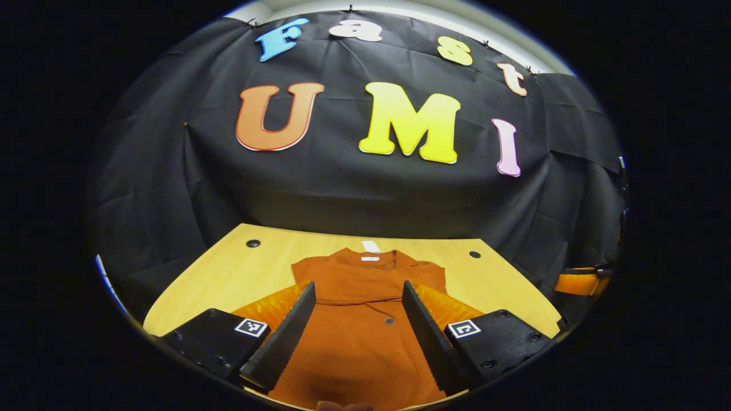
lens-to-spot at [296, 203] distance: 58.1 cm
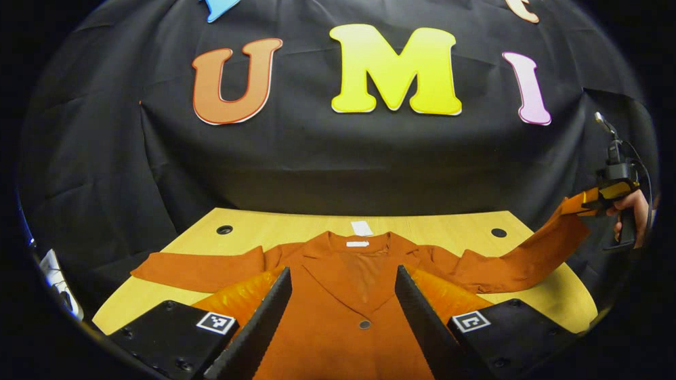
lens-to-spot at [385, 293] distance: 34.7 cm
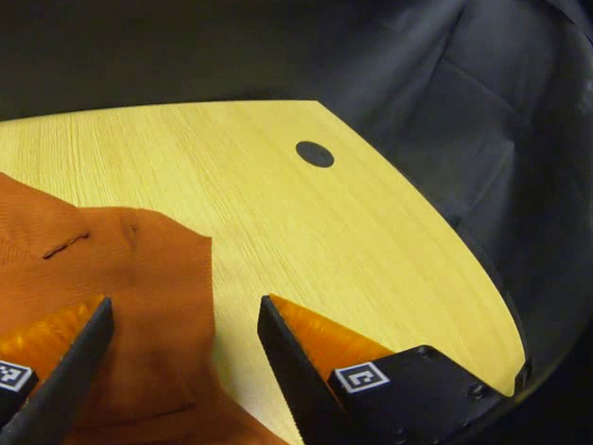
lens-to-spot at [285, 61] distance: 33.6 cm
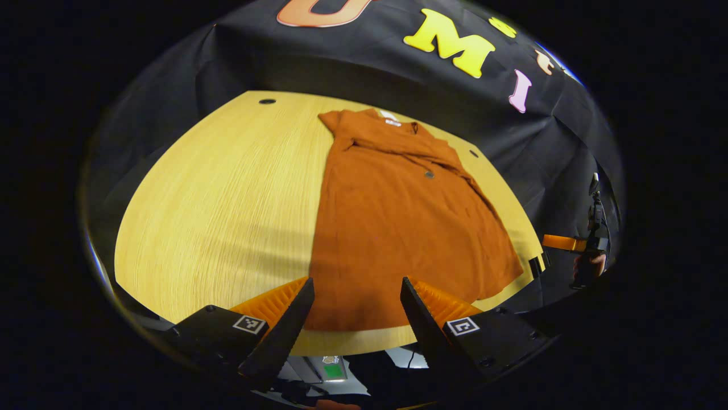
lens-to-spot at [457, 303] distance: 9.1 cm
